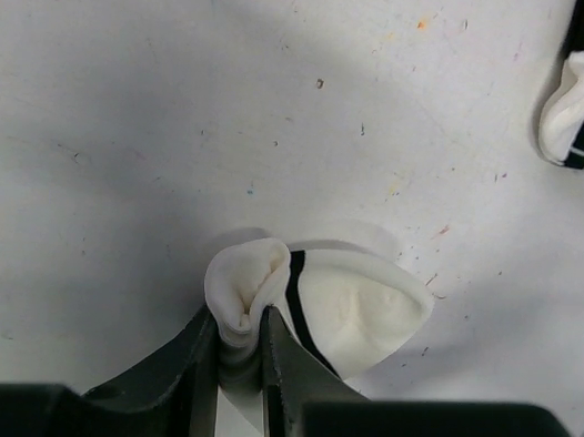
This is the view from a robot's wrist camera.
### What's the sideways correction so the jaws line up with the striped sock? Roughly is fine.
Right: 148 millimetres

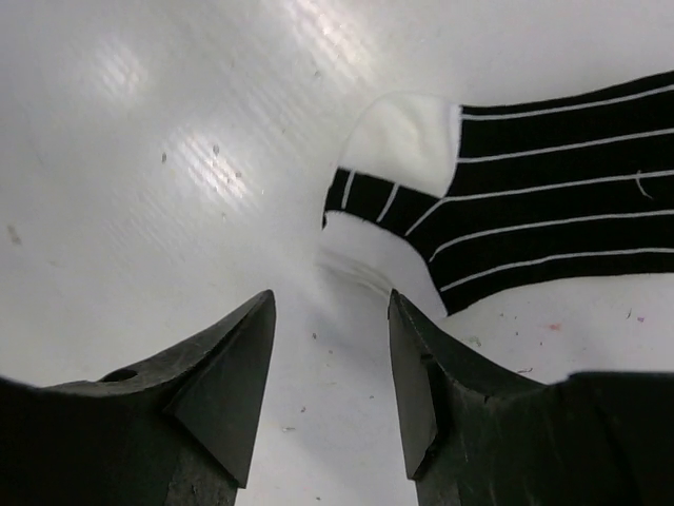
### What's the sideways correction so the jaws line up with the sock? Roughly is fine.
Right: 55 millimetres

